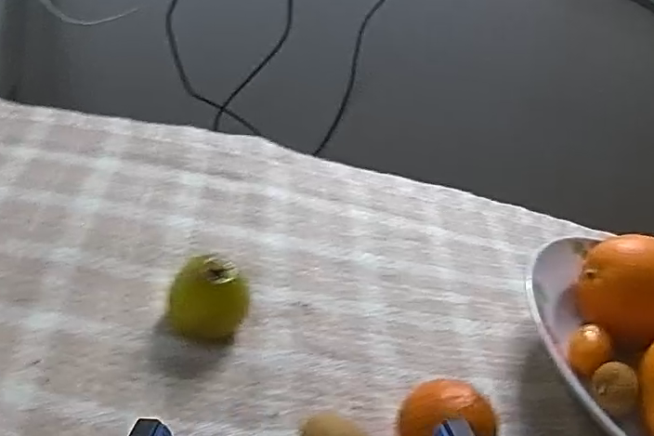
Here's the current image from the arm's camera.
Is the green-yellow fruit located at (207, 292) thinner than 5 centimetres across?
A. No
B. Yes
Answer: B
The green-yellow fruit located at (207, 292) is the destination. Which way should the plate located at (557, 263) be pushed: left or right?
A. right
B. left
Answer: B
